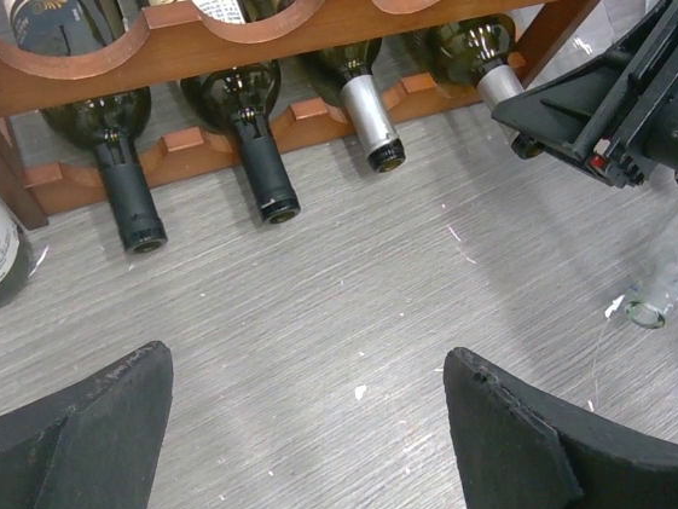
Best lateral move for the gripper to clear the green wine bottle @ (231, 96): right.
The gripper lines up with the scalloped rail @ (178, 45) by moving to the left.
